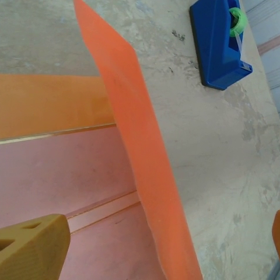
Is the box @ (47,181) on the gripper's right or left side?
left
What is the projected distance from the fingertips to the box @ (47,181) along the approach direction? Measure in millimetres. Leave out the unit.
36
